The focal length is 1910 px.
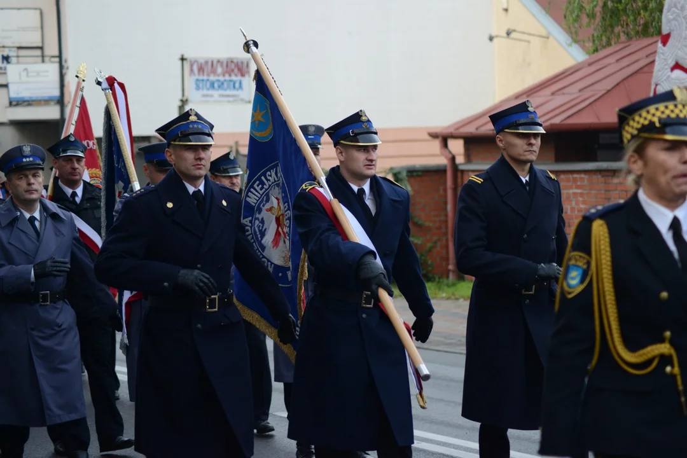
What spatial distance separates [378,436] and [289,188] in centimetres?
291

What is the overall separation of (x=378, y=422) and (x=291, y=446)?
13.2 ft

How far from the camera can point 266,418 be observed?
1437cm

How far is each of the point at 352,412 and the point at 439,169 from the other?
76.9 ft

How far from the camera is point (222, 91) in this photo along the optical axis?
4403 centimetres

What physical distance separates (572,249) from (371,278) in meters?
2.73

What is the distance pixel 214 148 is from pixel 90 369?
110 feet

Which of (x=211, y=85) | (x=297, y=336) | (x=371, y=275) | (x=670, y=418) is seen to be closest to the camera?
(x=670, y=418)

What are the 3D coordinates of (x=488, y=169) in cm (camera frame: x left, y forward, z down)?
(-82, 1074, -34)

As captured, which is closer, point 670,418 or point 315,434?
point 670,418

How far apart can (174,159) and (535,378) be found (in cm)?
228

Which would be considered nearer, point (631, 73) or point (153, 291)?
point (153, 291)

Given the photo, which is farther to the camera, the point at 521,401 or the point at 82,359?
the point at 82,359

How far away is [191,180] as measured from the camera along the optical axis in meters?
10.2

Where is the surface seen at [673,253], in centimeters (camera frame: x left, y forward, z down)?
(-107, 618, 8)

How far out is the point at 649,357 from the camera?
19.9 ft

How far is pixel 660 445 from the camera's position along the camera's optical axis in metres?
6.03

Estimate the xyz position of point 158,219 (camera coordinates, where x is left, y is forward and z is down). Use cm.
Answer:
(97, 998, -5)

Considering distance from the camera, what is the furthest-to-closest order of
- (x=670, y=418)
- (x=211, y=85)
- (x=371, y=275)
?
(x=211, y=85) > (x=371, y=275) > (x=670, y=418)

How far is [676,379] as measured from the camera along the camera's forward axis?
239 inches

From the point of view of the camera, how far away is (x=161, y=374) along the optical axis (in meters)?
9.90

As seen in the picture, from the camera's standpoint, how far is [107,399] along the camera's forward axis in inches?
531

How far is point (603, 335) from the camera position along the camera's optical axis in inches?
247
